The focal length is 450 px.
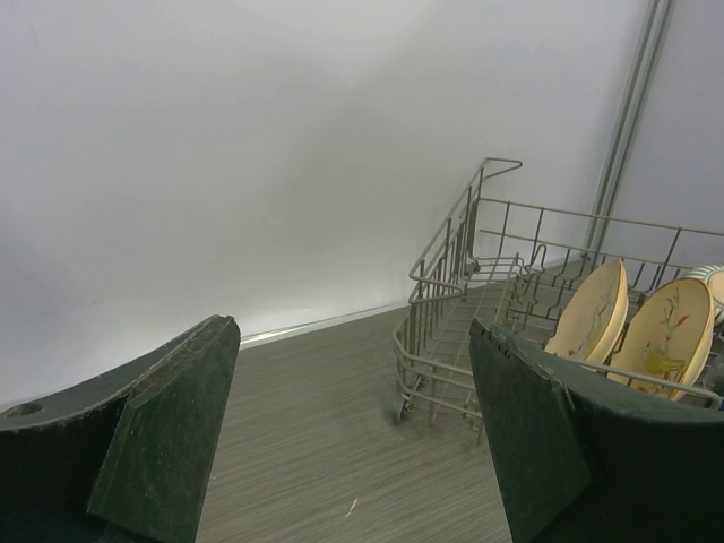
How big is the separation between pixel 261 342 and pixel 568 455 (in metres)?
0.716

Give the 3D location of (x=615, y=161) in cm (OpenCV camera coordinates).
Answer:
(50.6, -22.6, 88.2)

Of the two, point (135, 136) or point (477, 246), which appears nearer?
point (135, 136)

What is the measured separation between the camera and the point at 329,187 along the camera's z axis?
70.5 centimetres

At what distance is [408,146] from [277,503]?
0.546 metres

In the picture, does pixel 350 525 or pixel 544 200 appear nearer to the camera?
pixel 350 525

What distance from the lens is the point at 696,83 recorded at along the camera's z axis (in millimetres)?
735

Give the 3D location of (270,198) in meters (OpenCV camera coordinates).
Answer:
(-0.141, -0.116, 0.679)

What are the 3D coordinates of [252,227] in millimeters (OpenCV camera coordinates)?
(-172, -72, 691)

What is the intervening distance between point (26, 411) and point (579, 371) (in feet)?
0.343

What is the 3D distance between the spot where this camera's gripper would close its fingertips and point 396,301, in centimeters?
73.3

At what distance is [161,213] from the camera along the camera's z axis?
2.066 ft

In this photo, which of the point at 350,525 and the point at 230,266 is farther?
the point at 230,266

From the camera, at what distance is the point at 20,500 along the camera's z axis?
0.187 feet

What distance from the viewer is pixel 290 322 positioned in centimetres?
80.9

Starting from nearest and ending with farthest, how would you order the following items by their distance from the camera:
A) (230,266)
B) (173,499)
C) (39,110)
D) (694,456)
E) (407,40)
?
(694,456)
(173,499)
(39,110)
(407,40)
(230,266)

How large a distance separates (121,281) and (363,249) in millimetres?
388

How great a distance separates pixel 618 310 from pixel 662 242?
483 mm

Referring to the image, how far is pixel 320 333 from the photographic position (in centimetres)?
77.6

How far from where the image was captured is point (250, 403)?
644 mm

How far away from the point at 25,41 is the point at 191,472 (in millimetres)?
587

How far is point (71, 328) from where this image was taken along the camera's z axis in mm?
663

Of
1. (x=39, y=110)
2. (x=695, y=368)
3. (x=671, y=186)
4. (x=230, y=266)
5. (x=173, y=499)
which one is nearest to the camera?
(x=173, y=499)

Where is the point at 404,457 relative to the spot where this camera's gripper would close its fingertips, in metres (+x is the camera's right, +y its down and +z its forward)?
(0.056, 0.214, 0.412)

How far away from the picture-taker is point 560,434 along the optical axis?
0.084 meters

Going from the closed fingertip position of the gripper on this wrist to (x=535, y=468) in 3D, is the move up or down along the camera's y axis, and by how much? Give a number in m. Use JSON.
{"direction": "down", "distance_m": 0.024}

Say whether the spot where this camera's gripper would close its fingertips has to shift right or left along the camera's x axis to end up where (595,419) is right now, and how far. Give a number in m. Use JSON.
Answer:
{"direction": "right", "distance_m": 0.041}
